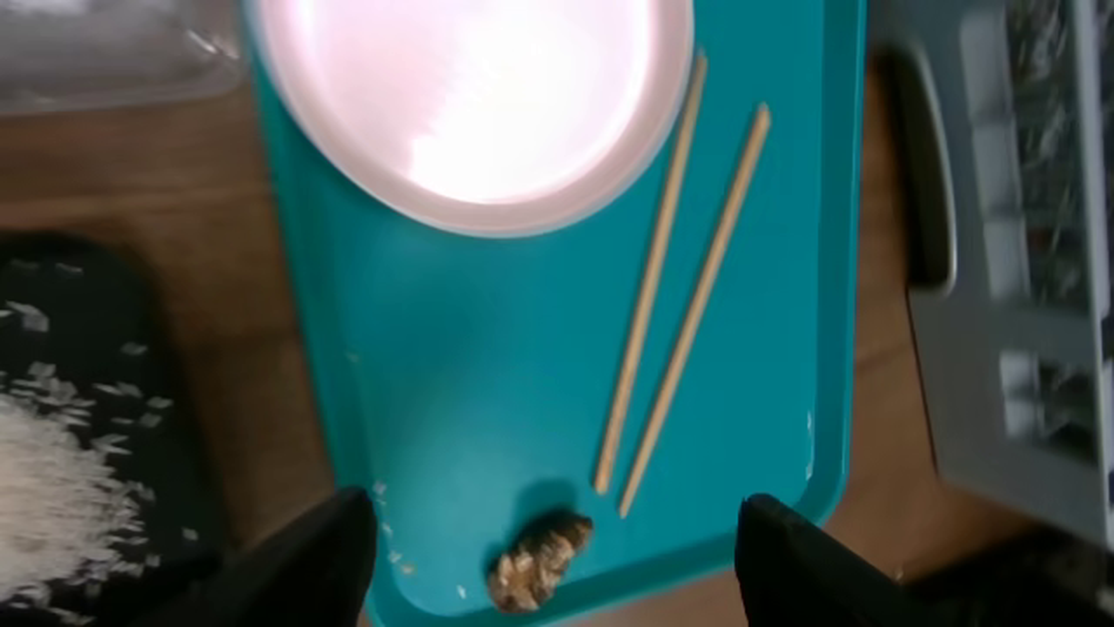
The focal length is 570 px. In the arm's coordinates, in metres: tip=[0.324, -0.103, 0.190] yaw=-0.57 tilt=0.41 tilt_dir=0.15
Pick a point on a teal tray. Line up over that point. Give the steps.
Teal tray: at (465, 330)
Spot straight below the gripper: (433, 311)
Gap right in the picture ≈ 0.015 m
Gap up in the picture ≈ -0.011 m
Picture right, in the arm's axes = (cos(yaw), sin(yaw)) = (cos(-0.57), sin(-0.57)) = (0.842, -0.540)
Picture up, in the arm's axes = (-sin(yaw), cos(yaw)) = (0.540, 0.842)
Move = gap right × picture right + gap up × picture up = 0.015 × (0.842, -0.540) + (-0.011) × (0.540, 0.842) = (0.007, -0.017) m
Target = tip + move = (0.324, -0.103) + (0.007, -0.017) = (0.331, -0.120) m
Distance to move = √(0.007² + (-0.017)²) = 0.018 m
Already lined up (within 0.02 m)? 0.018 < 0.02, so yes
